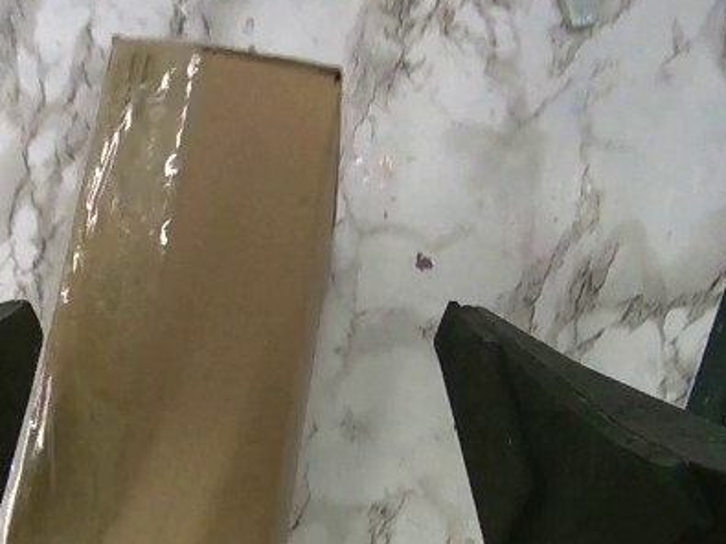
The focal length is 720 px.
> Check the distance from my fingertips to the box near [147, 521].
0.054 metres.
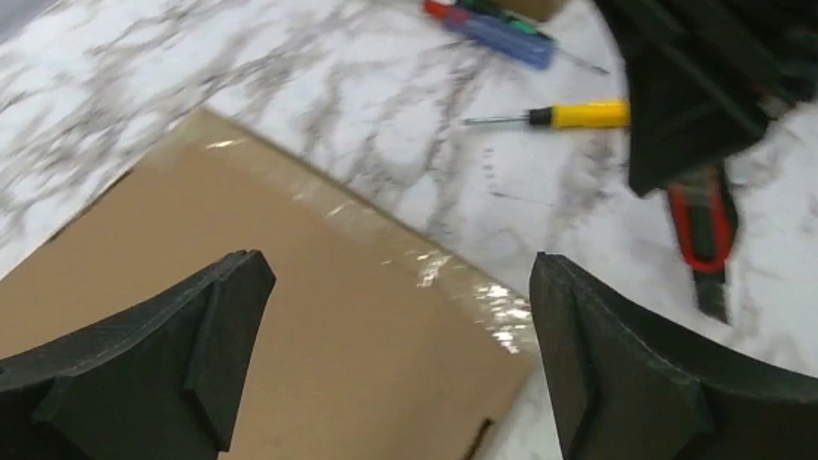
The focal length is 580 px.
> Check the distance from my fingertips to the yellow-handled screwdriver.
0.317 metres.
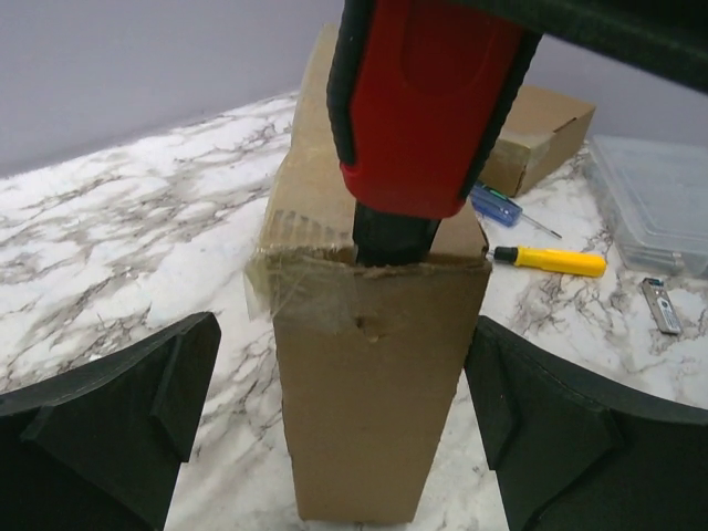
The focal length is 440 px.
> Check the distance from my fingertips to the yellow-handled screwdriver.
0.315 metres.
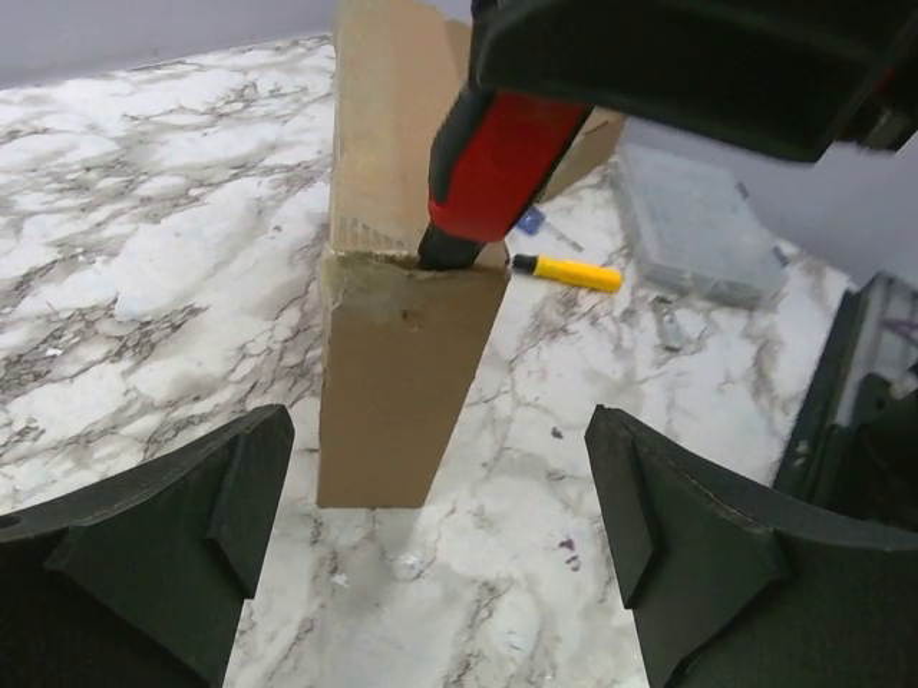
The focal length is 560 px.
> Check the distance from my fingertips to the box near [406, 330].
0.068 metres.
